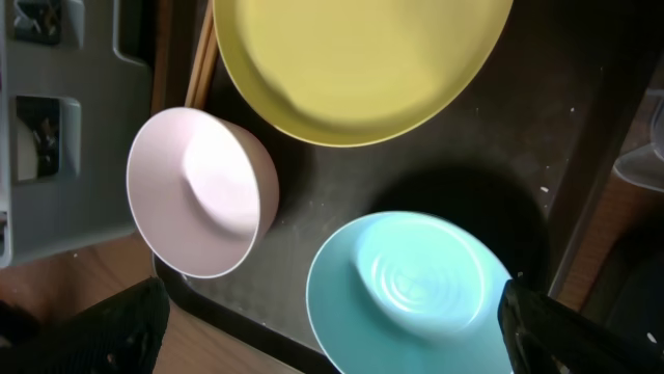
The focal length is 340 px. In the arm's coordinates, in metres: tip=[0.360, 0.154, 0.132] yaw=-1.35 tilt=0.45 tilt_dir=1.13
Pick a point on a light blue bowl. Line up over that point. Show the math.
Light blue bowl: pixel (384, 334)
Where the gripper would land: (399, 215)
Gap right in the image ≈ -0.010 m
Gap up in the image ≈ -0.089 m
Image right, in the arm's axes = (cos(yaw), sin(yaw)) = (cos(-1.35), sin(-1.35)) = (0.219, -0.976)
Image up, in the arm's axes = (-sin(yaw), cos(yaw)) = (0.976, 0.219)
Move = gap right · image right + gap up · image up = -0.010 · (0.219, -0.976) + (-0.089) · (0.976, 0.219) = (-0.089, -0.010) m
Goal = tip + move = (0.360, 0.154) + (-0.089, -0.010) = (0.271, 0.144) m
Length of the move = √((-0.089)² + (-0.010)²) = 0.090 m
Lined up to begin with (within 0.02 m)? 0.090 ≥ 0.02, so no
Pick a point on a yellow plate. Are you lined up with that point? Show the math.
Yellow plate: pixel (349, 68)
Where the gripper would land: (399, 215)
Gap right in the image ≈ -0.039 m
Gap up in the image ≈ 0.091 m
Image right, in the arm's axes = (cos(yaw), sin(yaw)) = (cos(-1.35), sin(-1.35)) = (0.219, -0.976)
Image up, in the arm's axes = (-sin(yaw), cos(yaw)) = (0.976, 0.219)
Move = gap right · image right + gap up · image up = -0.039 · (0.219, -0.976) + 0.091 · (0.976, 0.219) = (0.080, 0.058) m
Goal = tip + move = (0.360, 0.154) + (0.080, 0.058) = (0.440, 0.212) m
Length of the move = √(0.080² + 0.058²) = 0.099 m
Lined up (within 0.02 m)? 0.099 ≥ 0.02, so no
